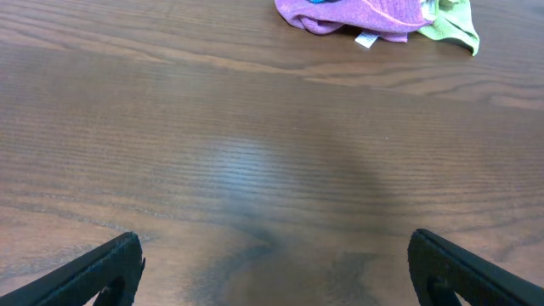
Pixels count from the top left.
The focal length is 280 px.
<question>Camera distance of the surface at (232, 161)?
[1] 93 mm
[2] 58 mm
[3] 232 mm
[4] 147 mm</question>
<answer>[3]</answer>
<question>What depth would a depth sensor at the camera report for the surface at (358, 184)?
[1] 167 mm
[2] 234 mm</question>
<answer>[2]</answer>
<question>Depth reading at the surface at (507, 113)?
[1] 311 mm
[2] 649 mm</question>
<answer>[1]</answer>
